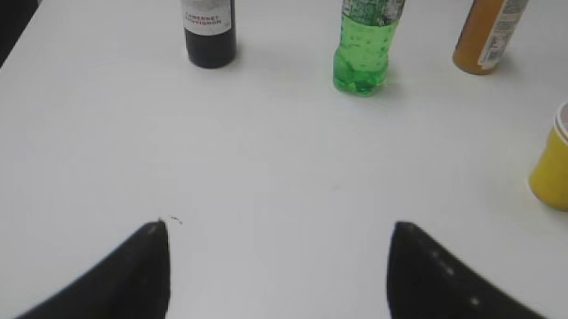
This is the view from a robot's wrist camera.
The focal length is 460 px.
### Working leftmost-first in the camera view, which should be grasped before the other, the paper cup or the green bottle @ 374,11?
The green bottle.

### If the green bottle @ 374,11 and the paper cup swapped places, which way would the green bottle @ 374,11 have to move across the image, left or right?
Right.

